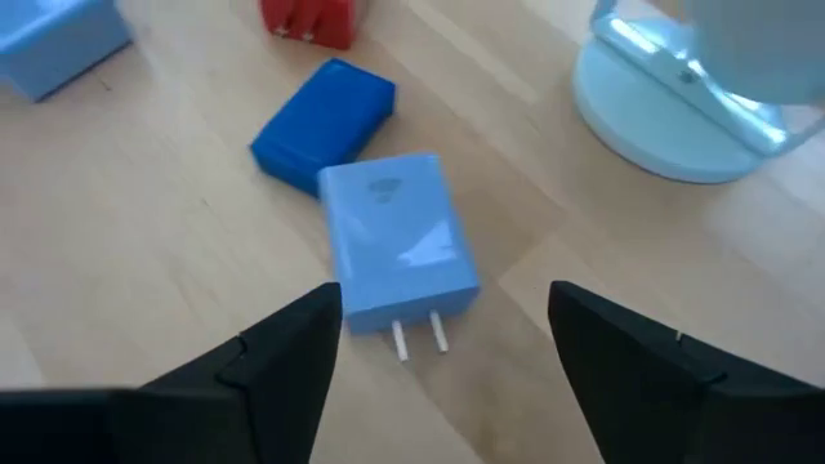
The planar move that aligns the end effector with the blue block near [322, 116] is 4.7 cm left and 3.8 cm up.
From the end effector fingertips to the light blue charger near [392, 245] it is 3.5 cm.
